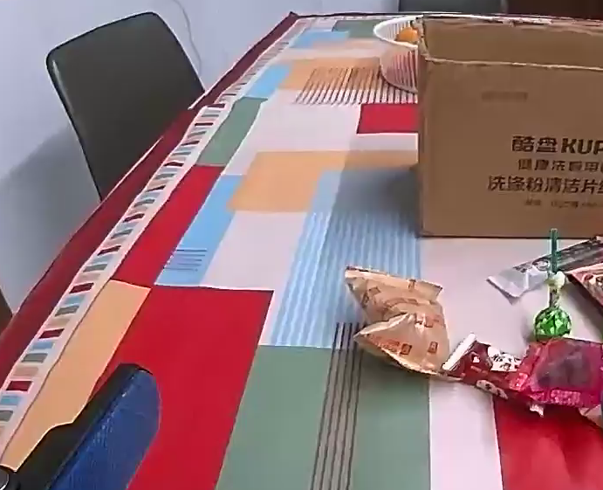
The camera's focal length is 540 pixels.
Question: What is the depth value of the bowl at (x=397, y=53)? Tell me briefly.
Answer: In camera coordinates, the bowl at (x=397, y=53) has a depth of 69.5 centimetres.

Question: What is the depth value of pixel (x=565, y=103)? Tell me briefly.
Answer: In camera coordinates, pixel (x=565, y=103) has a depth of 32.8 centimetres.

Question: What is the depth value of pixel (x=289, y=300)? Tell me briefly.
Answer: In camera coordinates, pixel (x=289, y=300) has a depth of 37.9 centimetres.

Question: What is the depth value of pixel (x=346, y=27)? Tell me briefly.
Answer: In camera coordinates, pixel (x=346, y=27) has a depth of 112.2 centimetres.

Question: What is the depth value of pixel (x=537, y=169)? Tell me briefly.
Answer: In camera coordinates, pixel (x=537, y=169) has a depth of 36.4 centimetres.

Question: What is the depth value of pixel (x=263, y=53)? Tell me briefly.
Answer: In camera coordinates, pixel (x=263, y=53) has a depth of 96.3 centimetres.

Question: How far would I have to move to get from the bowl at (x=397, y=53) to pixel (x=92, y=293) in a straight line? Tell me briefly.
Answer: Measured in 3D, the distance from the bowl at (x=397, y=53) to pixel (x=92, y=293) is 51.3 centimetres.

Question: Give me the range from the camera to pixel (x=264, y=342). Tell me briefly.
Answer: Along the camera's viewing axis, pixel (x=264, y=342) is 34.6 centimetres out.

